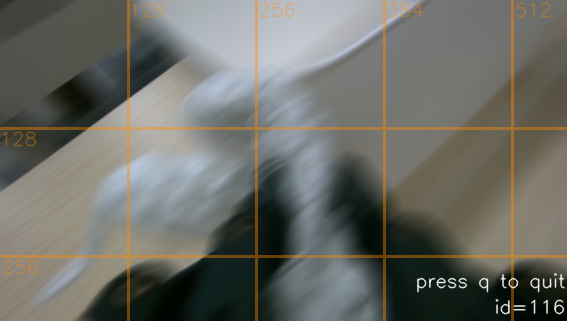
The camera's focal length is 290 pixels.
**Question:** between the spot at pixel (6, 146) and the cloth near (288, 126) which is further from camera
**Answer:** spot at pixel (6, 146)

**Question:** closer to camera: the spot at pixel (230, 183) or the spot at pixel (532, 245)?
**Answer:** spot at pixel (230, 183)

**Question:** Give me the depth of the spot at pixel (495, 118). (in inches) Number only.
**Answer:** 9.3

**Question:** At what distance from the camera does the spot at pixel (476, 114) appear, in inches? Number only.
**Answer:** 9.6

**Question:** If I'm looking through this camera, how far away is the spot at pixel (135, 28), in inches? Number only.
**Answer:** 54.1

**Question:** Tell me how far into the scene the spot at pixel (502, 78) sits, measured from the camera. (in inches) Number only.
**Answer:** 9.2

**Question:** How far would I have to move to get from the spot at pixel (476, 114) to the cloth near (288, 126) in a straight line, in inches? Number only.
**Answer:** 8.9

